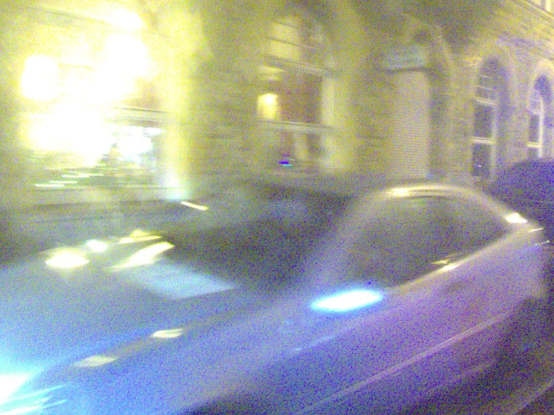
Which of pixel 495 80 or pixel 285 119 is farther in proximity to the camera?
pixel 495 80

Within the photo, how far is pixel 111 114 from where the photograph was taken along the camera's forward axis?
5756mm

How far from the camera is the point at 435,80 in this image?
10717 mm

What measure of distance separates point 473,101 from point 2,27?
993 cm

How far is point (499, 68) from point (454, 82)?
280cm

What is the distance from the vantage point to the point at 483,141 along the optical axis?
501 inches

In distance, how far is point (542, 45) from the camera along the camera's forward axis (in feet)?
45.3

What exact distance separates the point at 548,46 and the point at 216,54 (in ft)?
38.6

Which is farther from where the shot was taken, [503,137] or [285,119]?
[503,137]

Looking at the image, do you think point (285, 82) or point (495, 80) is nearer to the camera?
point (285, 82)

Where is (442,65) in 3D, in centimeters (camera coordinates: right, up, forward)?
(341, 284, 1047)

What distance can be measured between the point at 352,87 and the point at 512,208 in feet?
16.3

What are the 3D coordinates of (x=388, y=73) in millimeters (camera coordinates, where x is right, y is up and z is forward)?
(1962, 2287, 8913)

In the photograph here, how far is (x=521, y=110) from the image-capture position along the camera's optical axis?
43.4ft

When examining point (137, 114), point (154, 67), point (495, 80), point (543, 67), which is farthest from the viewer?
point (543, 67)

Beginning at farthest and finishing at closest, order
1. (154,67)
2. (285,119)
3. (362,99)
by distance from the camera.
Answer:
1. (362,99)
2. (285,119)
3. (154,67)

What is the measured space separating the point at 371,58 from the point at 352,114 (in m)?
1.07

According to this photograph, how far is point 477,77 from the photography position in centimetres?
1137

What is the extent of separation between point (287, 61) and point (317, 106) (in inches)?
51.6

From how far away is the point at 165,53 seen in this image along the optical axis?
623 cm

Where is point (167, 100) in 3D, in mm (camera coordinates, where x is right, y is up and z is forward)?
(-1414, 1325, 6274)

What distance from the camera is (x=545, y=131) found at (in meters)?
15.5

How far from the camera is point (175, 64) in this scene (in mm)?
6185
